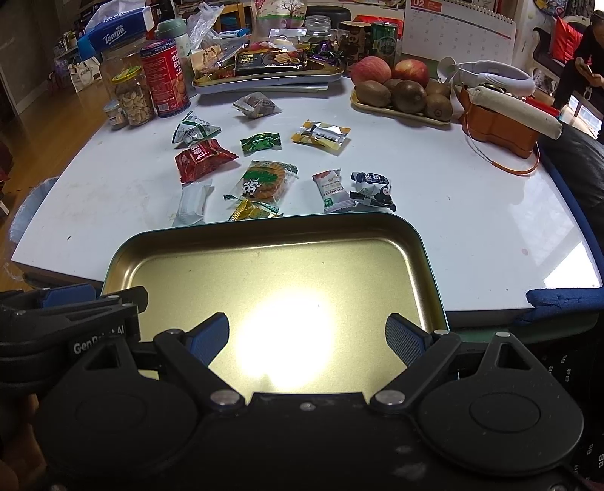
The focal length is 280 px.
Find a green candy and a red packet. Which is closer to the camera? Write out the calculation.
Green candy: pixel (261, 143), depth ≈ 38.7 cm
Red packet: pixel (202, 159), depth ≈ 34.0 cm
Comparison: 34.0 < 38.7
Closer to the camera: red packet
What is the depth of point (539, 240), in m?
0.295
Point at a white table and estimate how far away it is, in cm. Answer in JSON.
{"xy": [472, 227], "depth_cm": 30.7}
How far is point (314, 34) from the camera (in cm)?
58.0
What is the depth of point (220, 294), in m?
0.258
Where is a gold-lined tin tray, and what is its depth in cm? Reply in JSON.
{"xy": [423, 264], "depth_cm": 24.1}
